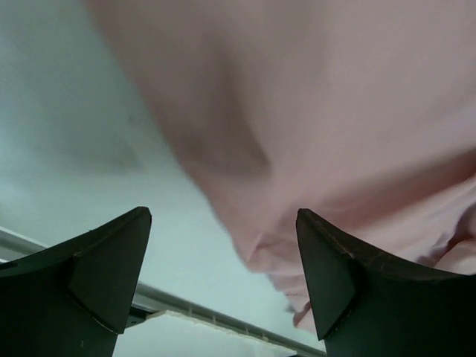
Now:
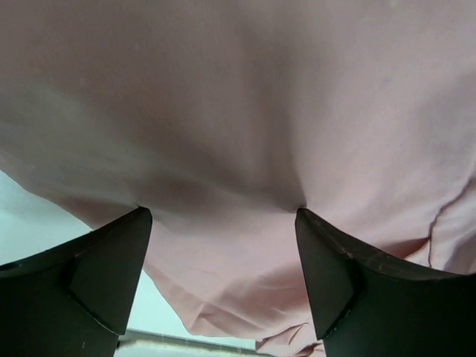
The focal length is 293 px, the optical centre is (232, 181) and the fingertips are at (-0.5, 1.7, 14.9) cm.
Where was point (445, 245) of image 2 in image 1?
out of view
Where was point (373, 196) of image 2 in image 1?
out of view
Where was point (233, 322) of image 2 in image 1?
[295, 250]
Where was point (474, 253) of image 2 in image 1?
out of view
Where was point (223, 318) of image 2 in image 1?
[284, 248]
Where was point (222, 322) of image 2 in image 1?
[284, 251]
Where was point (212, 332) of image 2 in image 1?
[272, 263]
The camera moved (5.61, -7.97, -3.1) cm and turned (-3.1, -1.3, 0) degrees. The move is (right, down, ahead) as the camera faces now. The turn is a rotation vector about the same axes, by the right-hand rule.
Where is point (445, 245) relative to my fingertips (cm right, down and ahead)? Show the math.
Match in image 1: out of view, so can't triangulate
Depth by eye ≈ 20.2 cm
Right of the camera ≈ 14.9 cm
Down from the camera ≈ 4.5 cm
From the fingertips = (right, down, depth) - fingertips = (14.9, 4.5, 20.2) - (-0.5, 1.7, 14.9) = (15.4, 2.8, 5.3) cm
Would closing now pinch that exact spot? no
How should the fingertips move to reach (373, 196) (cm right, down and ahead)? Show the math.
Match in image 1: out of view, so can't triangulate
Depth by eye ≈ 16.0 cm
Right of the camera = (x - centre x) * depth / focal length = (373 - 232) * 16.0 / 293 = 7.7 cm
Down from the camera = (y - centre y) * depth / focal length = (196 - 181) * 16.0 / 293 = 0.8 cm
From the fingertips = (right, down, depth) - fingertips = (7.7, 0.8, 16.0) - (-0.5, 1.7, 14.9) = (8.2, -0.9, 1.1) cm
Would closing now pinch that exact spot? no
